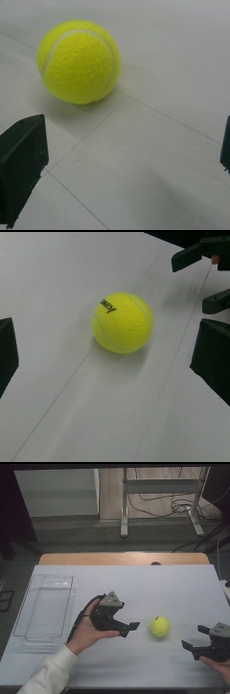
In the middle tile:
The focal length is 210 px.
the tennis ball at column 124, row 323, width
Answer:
about 6.3 centimetres
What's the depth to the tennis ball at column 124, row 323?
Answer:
about 20.1 centimetres
